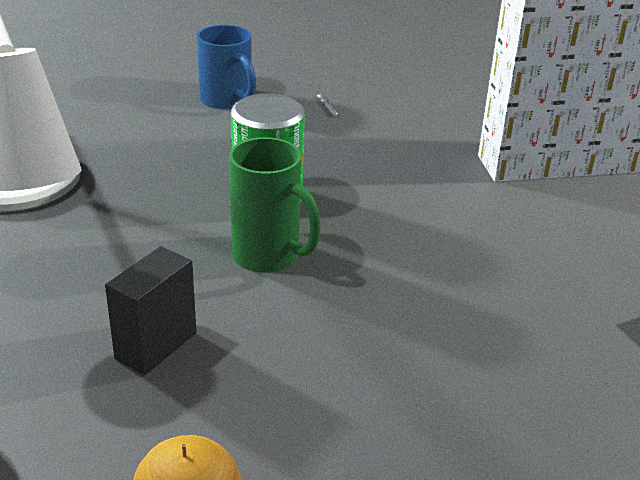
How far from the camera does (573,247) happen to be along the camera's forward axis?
0.93 m

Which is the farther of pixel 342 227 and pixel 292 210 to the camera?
pixel 342 227

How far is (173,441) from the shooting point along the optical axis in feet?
2.01

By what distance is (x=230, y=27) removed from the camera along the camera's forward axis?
3.784 ft

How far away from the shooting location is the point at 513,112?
97.8cm

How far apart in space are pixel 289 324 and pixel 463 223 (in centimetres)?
24.6

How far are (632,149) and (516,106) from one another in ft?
0.53

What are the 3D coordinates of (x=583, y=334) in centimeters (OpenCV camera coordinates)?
(23.6, 8.5, 81.7)

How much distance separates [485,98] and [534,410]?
56.7cm

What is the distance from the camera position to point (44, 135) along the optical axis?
637 millimetres

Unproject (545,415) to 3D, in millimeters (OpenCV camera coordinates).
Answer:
(182, 141, 733)

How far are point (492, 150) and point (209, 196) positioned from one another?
1.052 feet

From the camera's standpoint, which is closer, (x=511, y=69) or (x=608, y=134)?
(x=511, y=69)

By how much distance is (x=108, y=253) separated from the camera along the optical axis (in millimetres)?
892

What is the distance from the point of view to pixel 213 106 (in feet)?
3.77

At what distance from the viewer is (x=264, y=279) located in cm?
86.7

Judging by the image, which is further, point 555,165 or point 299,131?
point 555,165

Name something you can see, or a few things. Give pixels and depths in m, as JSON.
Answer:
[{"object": "mug", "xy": [225, 65], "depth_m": 1.115}]
